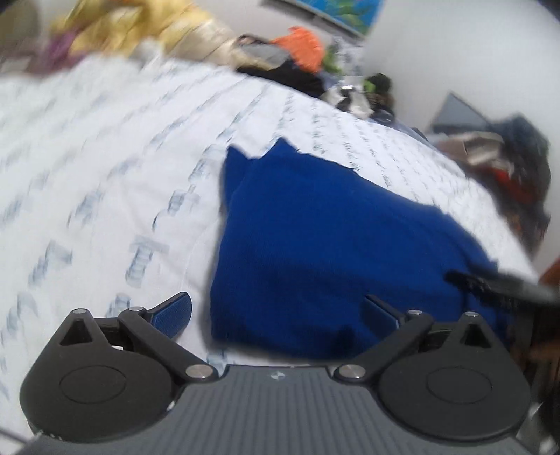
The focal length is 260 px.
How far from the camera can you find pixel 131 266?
0.525ft

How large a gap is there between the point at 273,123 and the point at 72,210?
0.355 m

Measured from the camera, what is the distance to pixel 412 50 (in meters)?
2.138

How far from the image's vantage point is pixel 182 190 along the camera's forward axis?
0.228 meters

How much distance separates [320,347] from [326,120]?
0.548 meters

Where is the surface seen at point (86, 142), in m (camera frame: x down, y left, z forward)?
(-0.102, 0.202, 0.217)

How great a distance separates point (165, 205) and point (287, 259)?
4.45 inches

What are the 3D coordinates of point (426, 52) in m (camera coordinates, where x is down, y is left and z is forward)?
(-2.061, -1.716, 1.993)

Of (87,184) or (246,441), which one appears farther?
(87,184)

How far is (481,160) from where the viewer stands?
1351mm

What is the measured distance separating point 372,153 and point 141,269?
515mm

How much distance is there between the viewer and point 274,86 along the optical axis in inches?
25.41

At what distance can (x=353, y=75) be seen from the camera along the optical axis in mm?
2283

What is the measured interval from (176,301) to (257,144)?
27.3 centimetres

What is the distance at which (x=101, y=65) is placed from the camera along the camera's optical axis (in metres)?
0.397

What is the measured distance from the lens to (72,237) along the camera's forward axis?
0.500 ft

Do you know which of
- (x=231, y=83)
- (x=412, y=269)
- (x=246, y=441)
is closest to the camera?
(x=246, y=441)

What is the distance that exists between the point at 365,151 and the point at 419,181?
14.5 centimetres

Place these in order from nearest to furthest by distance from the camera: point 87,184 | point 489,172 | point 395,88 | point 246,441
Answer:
point 246,441 < point 87,184 < point 489,172 < point 395,88

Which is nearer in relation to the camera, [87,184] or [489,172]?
[87,184]

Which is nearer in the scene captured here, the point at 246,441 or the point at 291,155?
the point at 246,441

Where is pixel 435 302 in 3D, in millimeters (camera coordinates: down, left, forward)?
(66, -163, 219)

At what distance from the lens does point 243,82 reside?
0.583 meters
